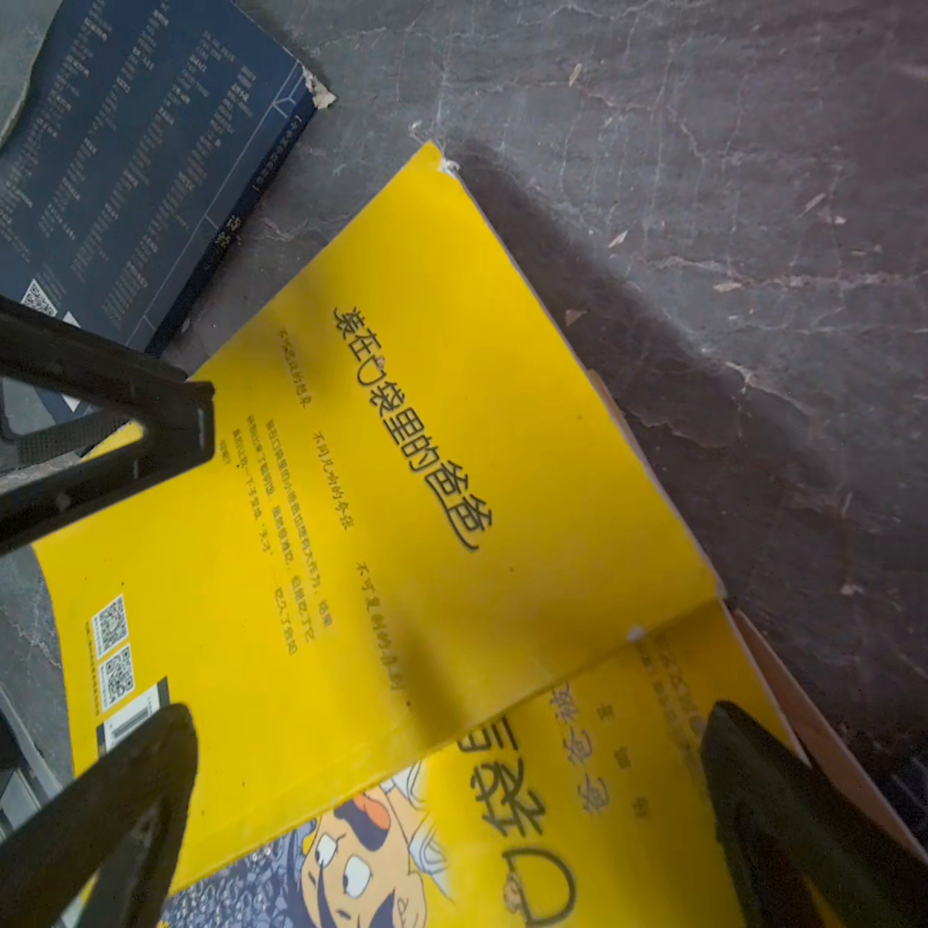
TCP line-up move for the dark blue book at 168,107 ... left: 5 inches; up: 4 inches
